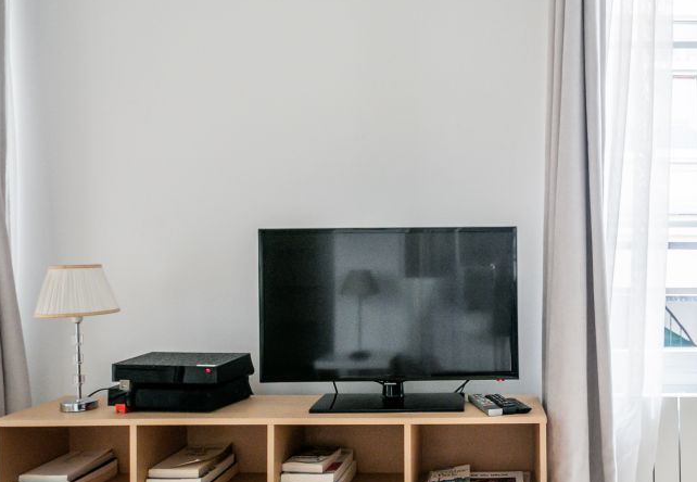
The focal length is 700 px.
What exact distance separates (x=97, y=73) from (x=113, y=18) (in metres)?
0.19

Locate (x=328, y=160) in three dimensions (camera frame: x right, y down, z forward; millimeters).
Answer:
(-55, -270, 2483)

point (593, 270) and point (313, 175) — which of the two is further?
point (313, 175)

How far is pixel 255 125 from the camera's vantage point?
2535 millimetres

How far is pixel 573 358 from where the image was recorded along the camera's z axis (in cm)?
204

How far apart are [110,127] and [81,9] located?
411 mm

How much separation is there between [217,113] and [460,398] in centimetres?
128

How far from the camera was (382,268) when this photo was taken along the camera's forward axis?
2183 millimetres

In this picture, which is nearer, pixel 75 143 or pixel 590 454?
pixel 590 454

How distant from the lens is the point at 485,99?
94.3 inches

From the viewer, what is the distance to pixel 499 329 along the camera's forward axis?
6.92ft

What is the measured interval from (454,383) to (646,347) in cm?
67

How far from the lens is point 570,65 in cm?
214

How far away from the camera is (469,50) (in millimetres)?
2414

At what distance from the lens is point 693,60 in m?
2.39

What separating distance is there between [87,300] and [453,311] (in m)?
1.08

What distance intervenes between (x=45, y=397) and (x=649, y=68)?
7.63ft

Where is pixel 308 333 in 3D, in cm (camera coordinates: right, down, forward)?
(-11, 29, 221)

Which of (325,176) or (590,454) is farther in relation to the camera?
(325,176)

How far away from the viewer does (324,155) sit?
8.16 feet

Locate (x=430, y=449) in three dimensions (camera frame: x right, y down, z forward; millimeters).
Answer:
(277, 704, 2289)
